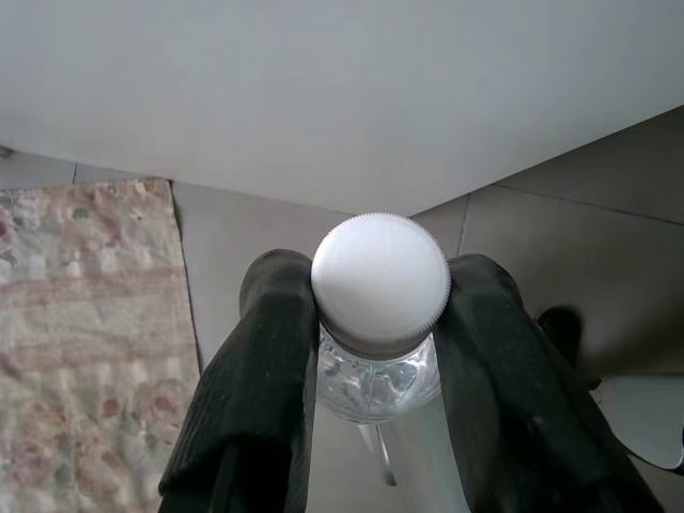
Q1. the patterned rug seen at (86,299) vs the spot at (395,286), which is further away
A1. The patterned rug seen at (86,299) is more distant.

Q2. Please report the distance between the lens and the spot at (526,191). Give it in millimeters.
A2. I'd say 648 millimeters.

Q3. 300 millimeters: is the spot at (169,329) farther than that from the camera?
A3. yep

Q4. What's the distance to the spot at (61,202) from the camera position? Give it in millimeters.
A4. The spot at (61,202) sits about 629 millimeters away.

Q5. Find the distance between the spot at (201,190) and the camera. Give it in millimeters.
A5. Close to 639 millimeters.

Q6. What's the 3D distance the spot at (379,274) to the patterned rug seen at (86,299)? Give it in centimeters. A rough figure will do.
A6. Close to 68 centimeters.

